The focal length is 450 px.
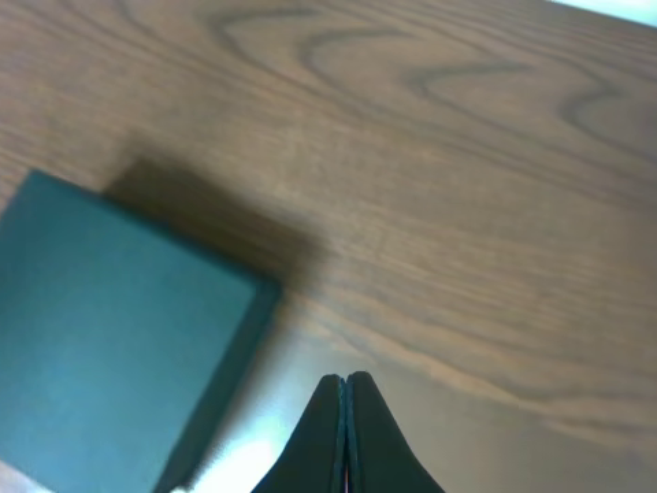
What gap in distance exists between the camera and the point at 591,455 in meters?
0.35

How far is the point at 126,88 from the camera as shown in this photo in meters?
0.43

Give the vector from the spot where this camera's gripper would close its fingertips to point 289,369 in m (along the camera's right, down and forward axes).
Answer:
(-0.035, 0.071, 0.289)

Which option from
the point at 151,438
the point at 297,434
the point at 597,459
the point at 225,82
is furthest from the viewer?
the point at 225,82

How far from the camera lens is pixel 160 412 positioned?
30.6 centimetres

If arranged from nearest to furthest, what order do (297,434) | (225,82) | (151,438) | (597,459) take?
(297,434) < (151,438) < (597,459) < (225,82)

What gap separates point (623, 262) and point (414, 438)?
22.6 centimetres

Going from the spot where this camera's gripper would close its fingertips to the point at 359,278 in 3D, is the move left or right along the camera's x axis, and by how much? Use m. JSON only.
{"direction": "right", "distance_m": 0.025}

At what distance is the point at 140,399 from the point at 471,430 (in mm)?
256

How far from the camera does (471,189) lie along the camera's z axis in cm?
37.9

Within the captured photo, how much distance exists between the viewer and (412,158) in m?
0.39

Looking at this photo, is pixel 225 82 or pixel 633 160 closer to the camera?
pixel 633 160

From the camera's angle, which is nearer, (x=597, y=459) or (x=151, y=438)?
(x=151, y=438)

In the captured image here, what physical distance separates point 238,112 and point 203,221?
10.6 centimetres

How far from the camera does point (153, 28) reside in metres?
0.43

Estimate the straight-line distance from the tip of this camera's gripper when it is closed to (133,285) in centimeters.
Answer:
26.4

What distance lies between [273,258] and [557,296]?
0.24m

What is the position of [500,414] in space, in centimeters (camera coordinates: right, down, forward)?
(14.0, 13.7, 35.8)

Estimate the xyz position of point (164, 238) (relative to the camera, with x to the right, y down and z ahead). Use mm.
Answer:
(-117, -5, 321)

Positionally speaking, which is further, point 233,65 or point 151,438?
point 233,65

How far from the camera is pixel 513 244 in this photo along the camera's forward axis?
370 mm

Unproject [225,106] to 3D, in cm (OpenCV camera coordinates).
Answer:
(-9.6, -13.1, 41.6)

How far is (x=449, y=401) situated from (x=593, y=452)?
0.386 feet

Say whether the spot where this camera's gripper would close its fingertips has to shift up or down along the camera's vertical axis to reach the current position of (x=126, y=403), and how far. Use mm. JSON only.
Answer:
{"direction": "down", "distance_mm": 74}

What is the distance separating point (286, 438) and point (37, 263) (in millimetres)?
238

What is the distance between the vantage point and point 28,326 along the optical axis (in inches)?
12.69

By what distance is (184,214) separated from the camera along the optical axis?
16.13 inches
